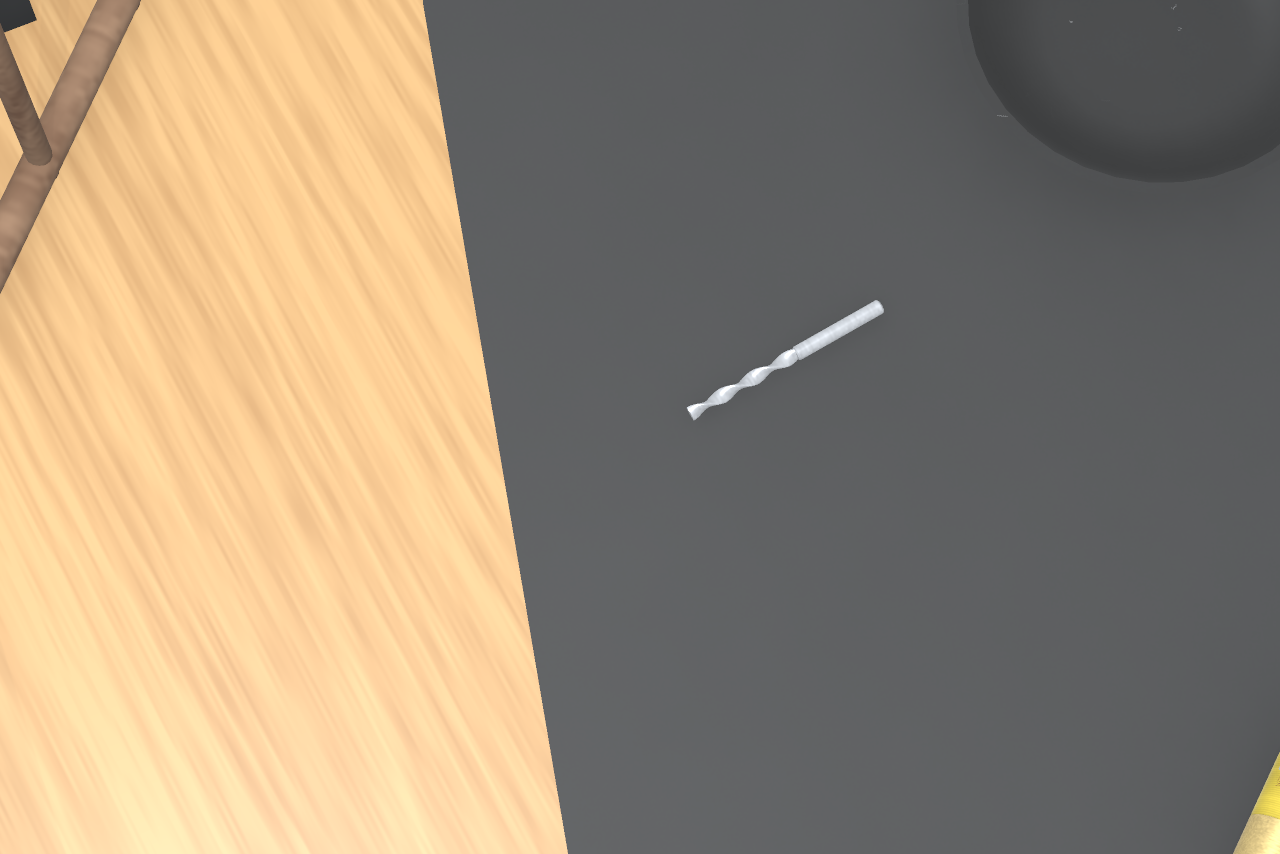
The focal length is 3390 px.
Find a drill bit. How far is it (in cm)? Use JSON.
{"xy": [792, 356], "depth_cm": 85.7}
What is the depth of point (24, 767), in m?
0.825
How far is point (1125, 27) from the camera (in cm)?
88.5
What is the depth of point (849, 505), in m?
0.847
